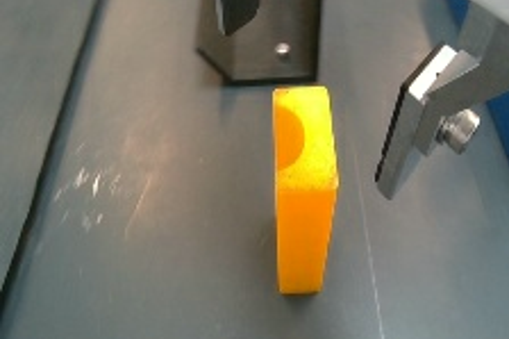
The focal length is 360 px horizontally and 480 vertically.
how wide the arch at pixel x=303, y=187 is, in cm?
About 2.8 cm, judging by the image.

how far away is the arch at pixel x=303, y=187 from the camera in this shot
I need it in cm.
Looks like 16.1 cm.

